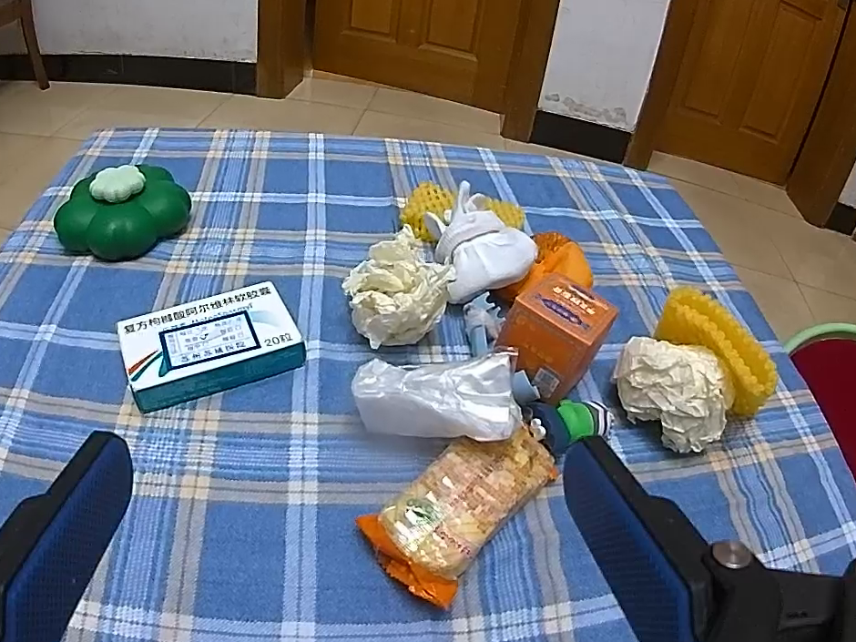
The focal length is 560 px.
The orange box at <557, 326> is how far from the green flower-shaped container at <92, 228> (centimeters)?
28.0 centimeters.
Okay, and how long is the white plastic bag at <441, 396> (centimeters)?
6.6 centimeters.
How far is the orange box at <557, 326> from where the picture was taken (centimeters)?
25.1 centimeters.
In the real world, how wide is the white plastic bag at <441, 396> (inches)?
1.2 inches.
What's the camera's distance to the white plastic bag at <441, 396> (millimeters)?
228 millimeters.
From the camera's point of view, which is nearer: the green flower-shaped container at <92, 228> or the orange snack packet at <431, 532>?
The orange snack packet.
